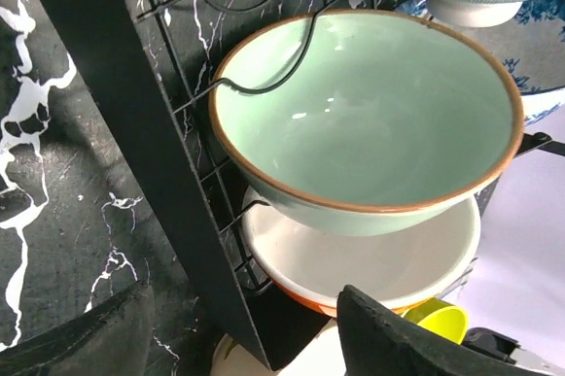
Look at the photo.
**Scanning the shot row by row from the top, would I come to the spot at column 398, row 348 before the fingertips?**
No.

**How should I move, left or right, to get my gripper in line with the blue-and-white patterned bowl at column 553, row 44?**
right

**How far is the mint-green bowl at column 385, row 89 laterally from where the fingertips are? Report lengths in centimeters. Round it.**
7 right

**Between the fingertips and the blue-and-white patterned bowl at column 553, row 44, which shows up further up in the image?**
The blue-and-white patterned bowl at column 553, row 44.

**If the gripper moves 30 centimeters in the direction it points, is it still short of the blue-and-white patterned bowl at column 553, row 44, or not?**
No.

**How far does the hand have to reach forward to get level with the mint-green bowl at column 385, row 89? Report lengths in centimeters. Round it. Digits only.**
11

